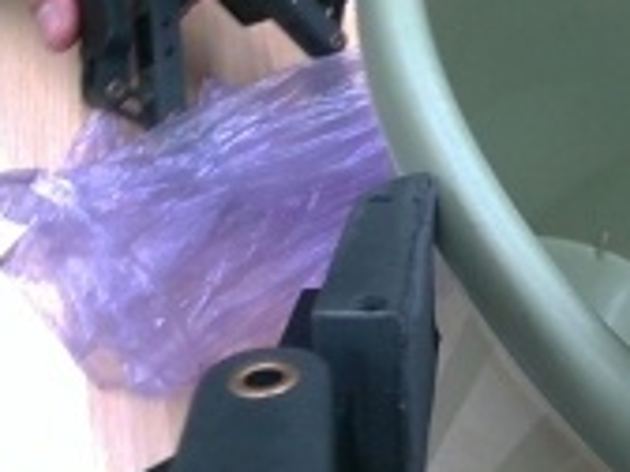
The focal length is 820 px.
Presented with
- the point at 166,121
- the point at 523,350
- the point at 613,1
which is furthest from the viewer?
the point at 166,121

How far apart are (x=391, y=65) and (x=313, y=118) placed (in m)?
0.193

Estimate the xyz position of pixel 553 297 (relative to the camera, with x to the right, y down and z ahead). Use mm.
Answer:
(27, 7, 90)

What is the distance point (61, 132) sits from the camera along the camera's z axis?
1.139ft

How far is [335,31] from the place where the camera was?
32.8 cm

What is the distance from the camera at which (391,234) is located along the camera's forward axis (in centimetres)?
8.5

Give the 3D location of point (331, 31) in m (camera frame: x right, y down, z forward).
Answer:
(0.007, -0.082, 0.326)

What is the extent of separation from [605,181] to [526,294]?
184 millimetres

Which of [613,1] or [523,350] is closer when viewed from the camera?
[523,350]

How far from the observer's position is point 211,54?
38.0 cm

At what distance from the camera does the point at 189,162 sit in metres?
0.292

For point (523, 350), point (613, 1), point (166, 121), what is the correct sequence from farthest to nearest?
point (166, 121) > point (613, 1) > point (523, 350)

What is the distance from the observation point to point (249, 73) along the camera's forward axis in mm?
376

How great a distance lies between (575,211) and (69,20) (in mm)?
188

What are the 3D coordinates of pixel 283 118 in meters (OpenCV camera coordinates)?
(-0.011, -0.044, 0.306)

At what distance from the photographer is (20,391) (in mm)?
289

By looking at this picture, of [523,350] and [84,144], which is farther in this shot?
[84,144]

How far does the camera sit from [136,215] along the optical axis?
28.8cm

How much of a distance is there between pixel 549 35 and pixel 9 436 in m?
0.207

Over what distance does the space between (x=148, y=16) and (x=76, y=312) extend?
10.2cm

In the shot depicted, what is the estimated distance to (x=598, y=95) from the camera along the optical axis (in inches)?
9.40

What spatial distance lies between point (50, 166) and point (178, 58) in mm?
75
